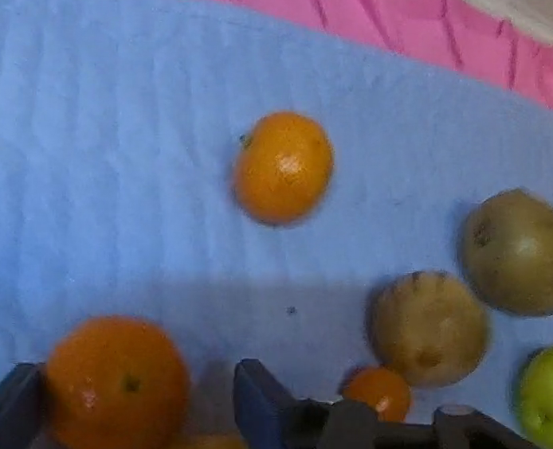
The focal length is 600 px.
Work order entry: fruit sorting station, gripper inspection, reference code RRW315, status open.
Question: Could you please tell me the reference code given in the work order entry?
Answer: RRW315

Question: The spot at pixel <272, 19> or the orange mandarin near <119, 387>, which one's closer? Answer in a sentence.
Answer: Of the two, the orange mandarin near <119, 387> and the spot at pixel <272, 19>, the one nearest the camera is the orange mandarin near <119, 387>.

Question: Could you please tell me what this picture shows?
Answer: It shows several round fruits, mostly orange and brown, resting on a blue quilted cloth with dark gripper parts at the bottom edge.

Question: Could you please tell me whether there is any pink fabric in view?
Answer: Yes, there is some pink fabric.

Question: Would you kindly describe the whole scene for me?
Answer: A light blue quilted cloth fills most of the view, with a strip of pink fabric along the top right. Orange fruits of different sizes lie on it, along with two brownish round ones on the right and part of a green one at the right edge. Dark gripper parts reach in from the bottom.

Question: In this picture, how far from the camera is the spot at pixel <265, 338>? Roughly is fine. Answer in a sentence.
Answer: The camera is separated from the spot at pixel <265, 338> by 196 mm.

